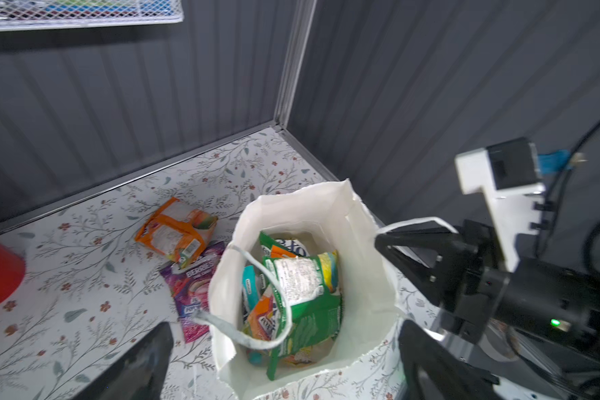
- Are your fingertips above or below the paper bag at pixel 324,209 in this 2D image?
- The fingertips appear below the paper bag at pixel 324,209 in the 2D image.
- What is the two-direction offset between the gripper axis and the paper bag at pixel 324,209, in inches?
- It's 2.5 inches right and 3.0 inches down.
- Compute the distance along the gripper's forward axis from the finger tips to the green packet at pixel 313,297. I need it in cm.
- 16.3 centimeters in the pointing direction.
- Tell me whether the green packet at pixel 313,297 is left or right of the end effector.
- My answer: right.
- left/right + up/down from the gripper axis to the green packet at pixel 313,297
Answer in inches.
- Shift 1.6 inches right and 6.3 inches down.
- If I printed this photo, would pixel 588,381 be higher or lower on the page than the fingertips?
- Pixel 588,381 is lower in the photo.
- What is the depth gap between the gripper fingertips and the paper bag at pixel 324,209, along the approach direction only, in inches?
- About 9.7 inches.
